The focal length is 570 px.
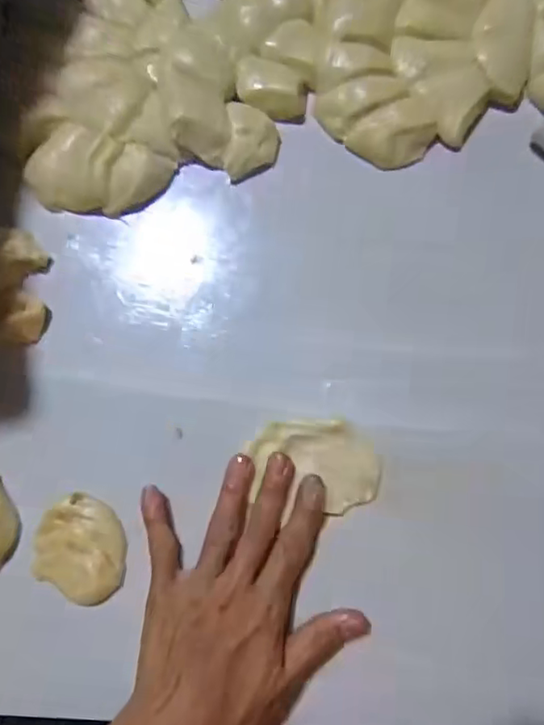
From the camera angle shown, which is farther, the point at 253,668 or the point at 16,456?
the point at 16,456

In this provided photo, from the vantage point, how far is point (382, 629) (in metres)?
0.416

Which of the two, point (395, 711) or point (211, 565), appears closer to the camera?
point (211, 565)

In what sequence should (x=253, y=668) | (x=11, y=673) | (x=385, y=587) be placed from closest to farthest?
(x=253, y=668), (x=11, y=673), (x=385, y=587)

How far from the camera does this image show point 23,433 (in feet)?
1.239

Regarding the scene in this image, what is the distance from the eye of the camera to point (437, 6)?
391 millimetres

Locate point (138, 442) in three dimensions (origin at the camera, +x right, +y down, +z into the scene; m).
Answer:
(-0.100, 0.060, 0.426)

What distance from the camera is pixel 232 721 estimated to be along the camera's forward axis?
0.295 metres

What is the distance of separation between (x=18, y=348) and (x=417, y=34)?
34.5 cm

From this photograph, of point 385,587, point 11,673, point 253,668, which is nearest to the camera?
point 253,668

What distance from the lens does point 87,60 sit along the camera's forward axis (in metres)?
0.396

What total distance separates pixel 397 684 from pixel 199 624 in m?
0.167

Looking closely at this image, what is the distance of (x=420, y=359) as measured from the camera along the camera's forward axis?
1.522ft

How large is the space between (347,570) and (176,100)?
0.363 metres

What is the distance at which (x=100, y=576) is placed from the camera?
0.342m

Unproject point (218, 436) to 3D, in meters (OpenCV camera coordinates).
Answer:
(-0.043, 0.059, 0.458)

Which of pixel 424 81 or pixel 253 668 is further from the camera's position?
pixel 424 81

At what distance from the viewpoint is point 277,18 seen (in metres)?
0.397

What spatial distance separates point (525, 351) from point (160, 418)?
0.916ft

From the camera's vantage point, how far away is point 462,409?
1.454ft

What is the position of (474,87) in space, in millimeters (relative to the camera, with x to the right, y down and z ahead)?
(135, -183, 380)

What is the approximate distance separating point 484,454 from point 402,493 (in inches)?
2.74
